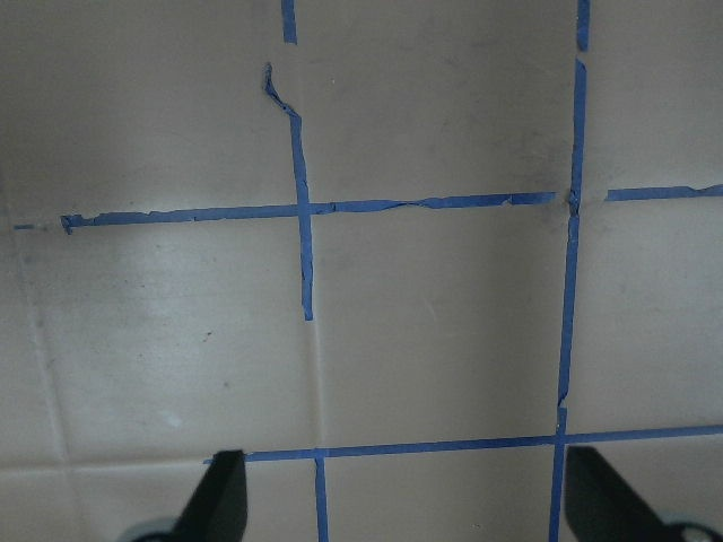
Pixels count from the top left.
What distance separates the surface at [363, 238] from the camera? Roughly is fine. 0.46 m
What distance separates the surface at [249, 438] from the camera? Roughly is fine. 0.50 m
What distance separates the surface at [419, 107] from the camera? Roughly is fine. 0.44 m
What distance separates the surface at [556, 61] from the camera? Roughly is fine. 0.43 m
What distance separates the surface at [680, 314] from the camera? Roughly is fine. 0.49 m
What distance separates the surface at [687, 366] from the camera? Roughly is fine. 0.50 m
